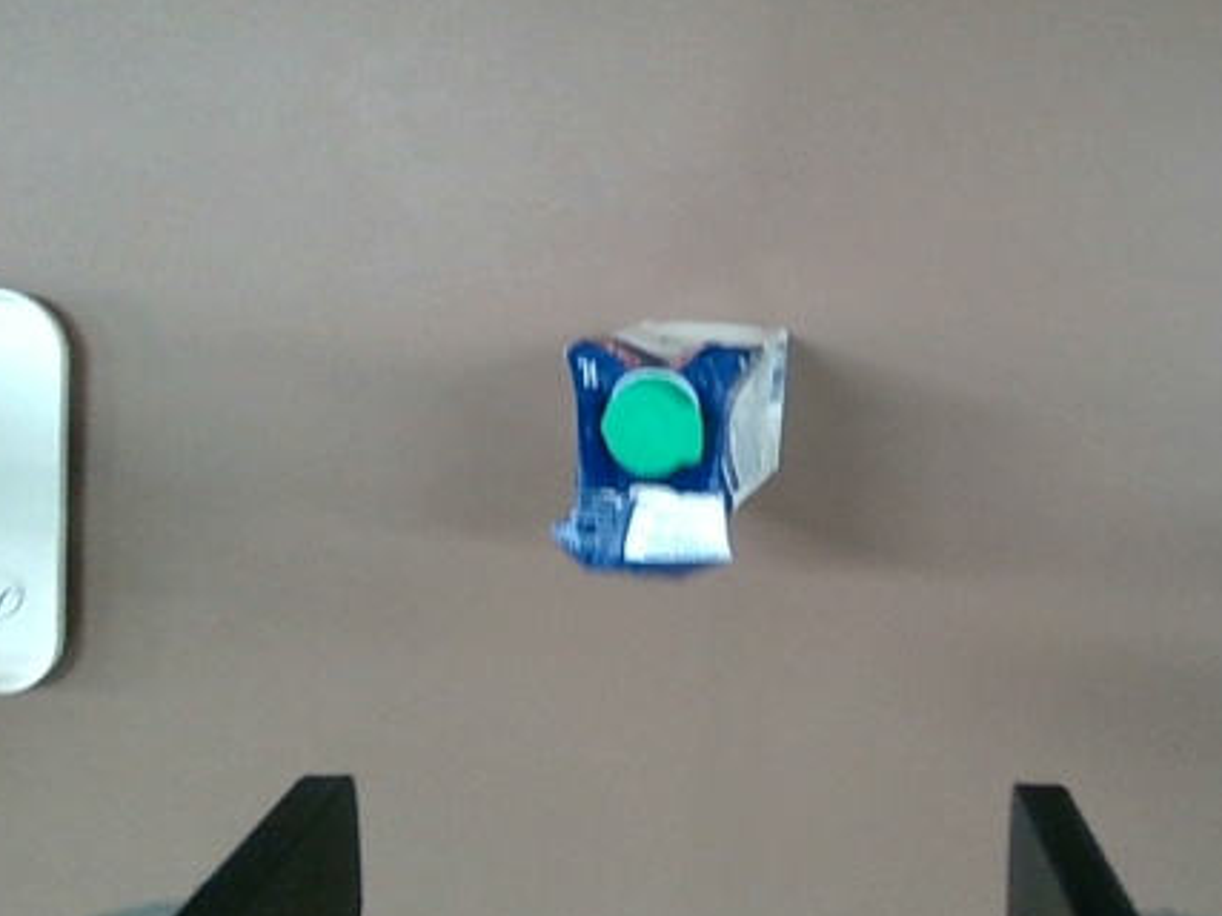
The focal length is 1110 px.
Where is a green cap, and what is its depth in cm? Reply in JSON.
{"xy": [651, 419], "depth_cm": 36.6}
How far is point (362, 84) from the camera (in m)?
0.559
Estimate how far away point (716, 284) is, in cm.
55.6
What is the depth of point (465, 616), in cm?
58.8
